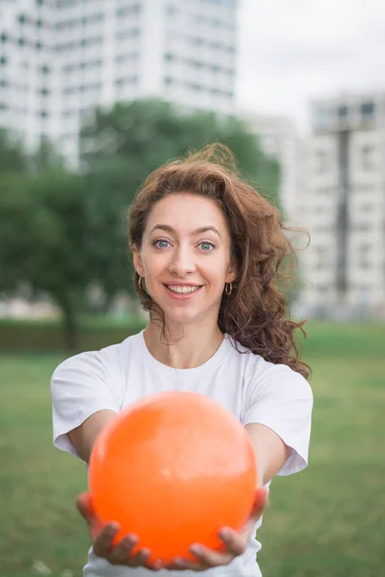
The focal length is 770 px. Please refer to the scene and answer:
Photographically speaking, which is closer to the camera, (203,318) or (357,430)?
(203,318)

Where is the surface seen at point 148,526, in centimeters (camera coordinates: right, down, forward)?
(-11, 58, 186)

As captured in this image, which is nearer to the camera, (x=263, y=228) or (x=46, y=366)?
(x=263, y=228)

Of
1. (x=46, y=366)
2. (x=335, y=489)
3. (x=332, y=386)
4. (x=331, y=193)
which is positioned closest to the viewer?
(x=335, y=489)

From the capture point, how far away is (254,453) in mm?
2094

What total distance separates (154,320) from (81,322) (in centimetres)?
3253

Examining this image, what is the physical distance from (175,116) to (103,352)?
24125 millimetres

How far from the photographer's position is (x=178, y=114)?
26.1 meters

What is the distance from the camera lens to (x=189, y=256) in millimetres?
2363

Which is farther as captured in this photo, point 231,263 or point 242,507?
point 231,263

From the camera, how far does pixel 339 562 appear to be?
5.93 m

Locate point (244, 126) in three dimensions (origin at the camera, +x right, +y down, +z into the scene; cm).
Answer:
(176, -545, 2573)

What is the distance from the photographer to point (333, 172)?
260ft

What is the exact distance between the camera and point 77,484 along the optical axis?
8.42m

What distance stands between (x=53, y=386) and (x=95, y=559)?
1.77 ft

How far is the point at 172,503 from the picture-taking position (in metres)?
1.84

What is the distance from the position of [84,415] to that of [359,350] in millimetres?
29613

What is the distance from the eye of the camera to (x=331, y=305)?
70.2 metres

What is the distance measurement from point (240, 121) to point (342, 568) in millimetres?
21484

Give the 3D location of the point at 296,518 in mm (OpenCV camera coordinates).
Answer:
(972, 2146, 7125)

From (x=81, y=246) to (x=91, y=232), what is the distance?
0.69m

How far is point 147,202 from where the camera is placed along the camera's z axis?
2562 millimetres

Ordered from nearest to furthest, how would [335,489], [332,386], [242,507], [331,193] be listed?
[242,507] < [335,489] < [332,386] < [331,193]
